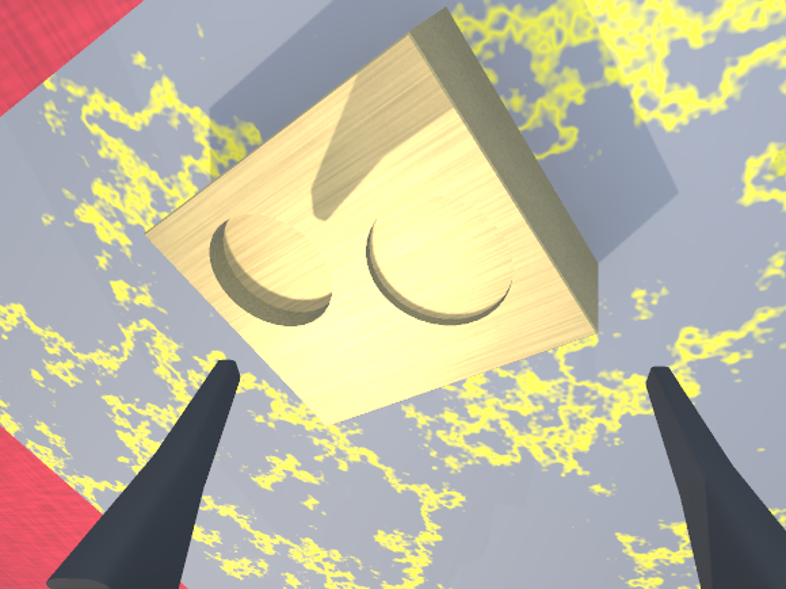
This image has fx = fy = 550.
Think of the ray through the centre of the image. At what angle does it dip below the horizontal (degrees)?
~51°
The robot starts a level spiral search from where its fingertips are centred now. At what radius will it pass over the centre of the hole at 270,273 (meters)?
~0.06m
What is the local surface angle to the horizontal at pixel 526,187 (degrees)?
~90°
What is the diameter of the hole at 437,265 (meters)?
~0.04m
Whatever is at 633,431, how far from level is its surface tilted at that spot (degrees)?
~0°
